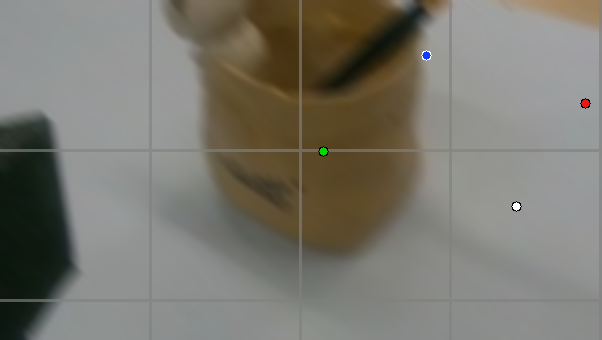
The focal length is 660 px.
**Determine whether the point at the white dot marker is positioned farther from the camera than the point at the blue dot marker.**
no

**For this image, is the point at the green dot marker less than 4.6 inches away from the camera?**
no

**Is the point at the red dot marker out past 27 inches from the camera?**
no

